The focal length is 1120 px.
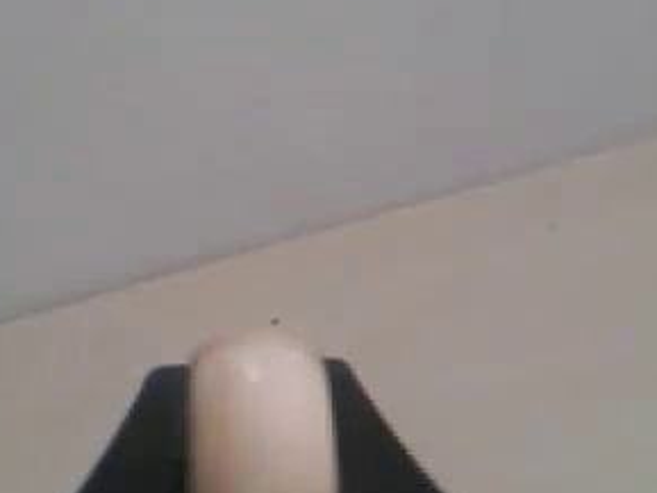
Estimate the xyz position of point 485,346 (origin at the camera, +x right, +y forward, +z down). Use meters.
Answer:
(0.052, 0.390, 0.033)

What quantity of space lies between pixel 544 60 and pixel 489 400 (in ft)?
0.523

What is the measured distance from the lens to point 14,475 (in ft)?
1.385

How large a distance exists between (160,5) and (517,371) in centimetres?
20.2

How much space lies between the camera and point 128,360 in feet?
1.505

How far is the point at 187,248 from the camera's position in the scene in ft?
1.679

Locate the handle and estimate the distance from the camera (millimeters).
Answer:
(258, 480), 93 millimeters

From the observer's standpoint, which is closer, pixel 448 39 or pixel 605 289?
pixel 605 289

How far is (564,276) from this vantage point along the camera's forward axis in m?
0.407

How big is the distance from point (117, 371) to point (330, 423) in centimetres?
36.2

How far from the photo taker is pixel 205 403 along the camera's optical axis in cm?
9.9

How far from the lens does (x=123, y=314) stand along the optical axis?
491 mm

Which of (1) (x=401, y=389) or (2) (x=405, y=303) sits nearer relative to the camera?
(1) (x=401, y=389)

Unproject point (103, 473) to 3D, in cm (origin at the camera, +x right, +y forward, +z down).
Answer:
(-2.0, 9.9, 2.0)

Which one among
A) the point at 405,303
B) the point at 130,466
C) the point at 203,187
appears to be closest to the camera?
the point at 130,466

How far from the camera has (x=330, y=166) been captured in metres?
0.488

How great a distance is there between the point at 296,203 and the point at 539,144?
10.7 cm

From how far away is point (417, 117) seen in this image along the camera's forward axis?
47.4cm
